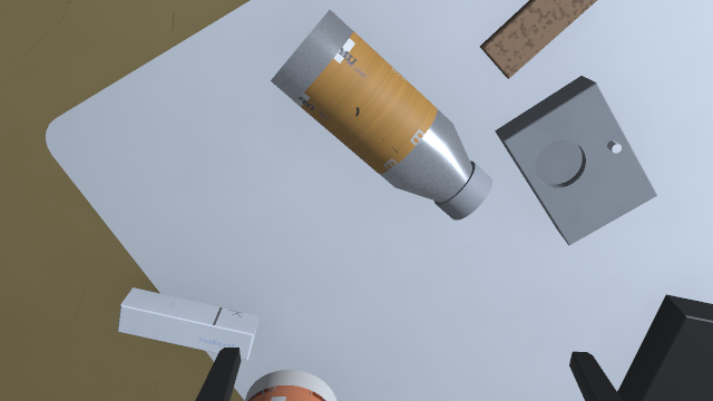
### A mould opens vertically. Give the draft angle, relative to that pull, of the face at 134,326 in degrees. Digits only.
90

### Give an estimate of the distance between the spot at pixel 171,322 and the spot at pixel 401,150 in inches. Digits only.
7

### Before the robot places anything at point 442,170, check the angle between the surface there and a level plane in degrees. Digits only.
24

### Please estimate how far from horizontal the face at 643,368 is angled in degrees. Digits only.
90

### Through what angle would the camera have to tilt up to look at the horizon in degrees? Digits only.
68

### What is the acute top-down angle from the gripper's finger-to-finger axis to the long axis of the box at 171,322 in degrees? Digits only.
15

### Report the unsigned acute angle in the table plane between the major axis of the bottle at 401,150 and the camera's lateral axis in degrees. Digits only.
42

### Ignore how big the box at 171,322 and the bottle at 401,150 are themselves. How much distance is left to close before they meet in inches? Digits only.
5

